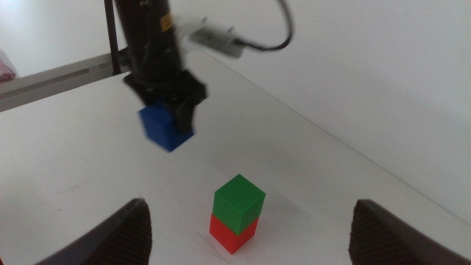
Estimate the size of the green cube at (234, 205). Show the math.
Actual size ≈ 6.9 cm
Edges: (221, 221), (253, 185)
Size in pixels = √((253 − 221)² + (221 − 185)²) = 48 px
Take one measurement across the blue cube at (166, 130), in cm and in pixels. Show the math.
Actual size ≈ 6.5 cm
Edges: (141, 109), (181, 143)
Size in pixels = √((181 − 141)² + (143 − 109)²) = 52 px
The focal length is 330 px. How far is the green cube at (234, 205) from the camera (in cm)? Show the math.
Depth = focal length × actual size / size in pixels = 330 × 6.9 / 48 = 47.4 cm
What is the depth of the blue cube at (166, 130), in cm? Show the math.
Depth = focal length × actual size / size in pixels = 330 × 6.5 / 52 = 41.2 cm
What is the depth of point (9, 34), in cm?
84.6
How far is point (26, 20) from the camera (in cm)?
90.9
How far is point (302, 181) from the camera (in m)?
0.62
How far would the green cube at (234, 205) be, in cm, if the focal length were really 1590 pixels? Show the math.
Depth = focal length × actual size / size in pixels = 1590 × 6.9 / 48 = 228.6 cm
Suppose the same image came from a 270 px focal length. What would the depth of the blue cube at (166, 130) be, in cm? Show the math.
Depth = focal length × actual size / size in pixels = 270 × 6.5 / 52 = 33.8 cm
